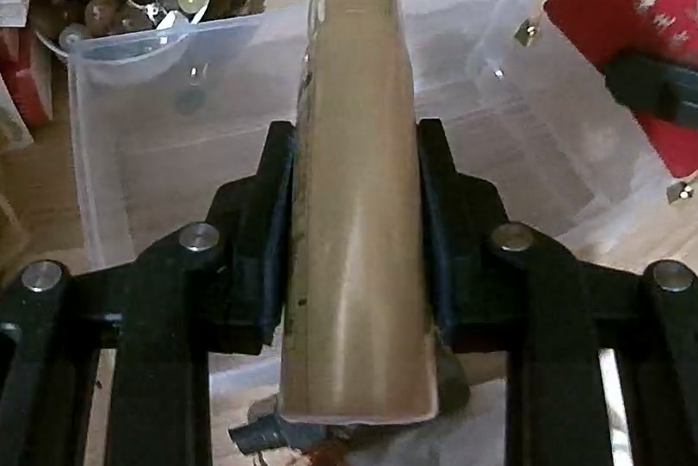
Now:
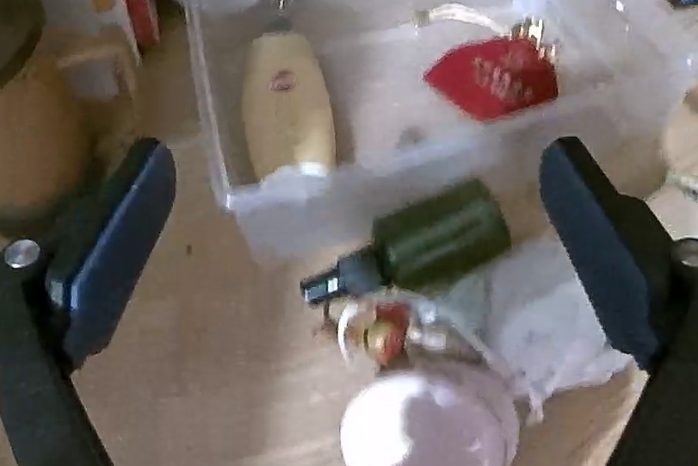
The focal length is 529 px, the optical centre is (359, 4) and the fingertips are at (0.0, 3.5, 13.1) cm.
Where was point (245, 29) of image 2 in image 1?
[152, 102]
